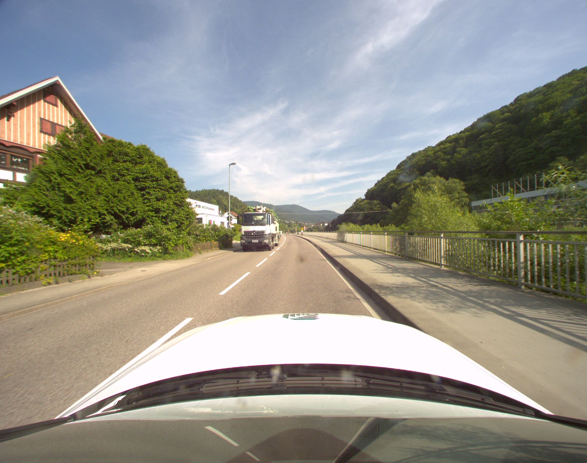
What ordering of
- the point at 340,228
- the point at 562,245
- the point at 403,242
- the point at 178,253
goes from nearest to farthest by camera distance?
1. the point at 562,245
2. the point at 403,242
3. the point at 178,253
4. the point at 340,228

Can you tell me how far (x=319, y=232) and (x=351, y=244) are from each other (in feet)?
81.2

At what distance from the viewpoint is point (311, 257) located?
1284cm

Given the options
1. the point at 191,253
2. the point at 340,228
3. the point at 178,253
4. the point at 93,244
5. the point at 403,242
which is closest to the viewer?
the point at 93,244

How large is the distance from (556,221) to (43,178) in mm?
21209

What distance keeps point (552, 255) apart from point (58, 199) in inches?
780

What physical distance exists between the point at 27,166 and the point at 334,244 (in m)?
21.7

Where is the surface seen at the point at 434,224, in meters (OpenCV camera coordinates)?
(5.80, -0.22, 9.29)

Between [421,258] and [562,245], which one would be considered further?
[421,258]

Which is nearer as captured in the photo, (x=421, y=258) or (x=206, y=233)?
(x=421, y=258)

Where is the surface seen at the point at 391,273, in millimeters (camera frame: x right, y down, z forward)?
(2819, 1284, 6579)

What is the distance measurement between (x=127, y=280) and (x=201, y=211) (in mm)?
37929

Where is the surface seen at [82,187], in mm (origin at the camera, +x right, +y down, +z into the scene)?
(-12197, -2364, 12431)

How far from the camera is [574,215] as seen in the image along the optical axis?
11.4ft

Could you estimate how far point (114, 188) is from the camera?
13.9 meters

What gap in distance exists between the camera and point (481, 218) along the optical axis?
21.1ft

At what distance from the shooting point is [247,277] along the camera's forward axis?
7.39 metres

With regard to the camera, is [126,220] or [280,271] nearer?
[280,271]

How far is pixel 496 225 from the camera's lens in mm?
5711

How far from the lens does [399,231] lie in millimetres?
10109

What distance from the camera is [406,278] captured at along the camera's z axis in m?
5.82

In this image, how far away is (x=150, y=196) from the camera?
1607 centimetres

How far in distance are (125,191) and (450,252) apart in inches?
723
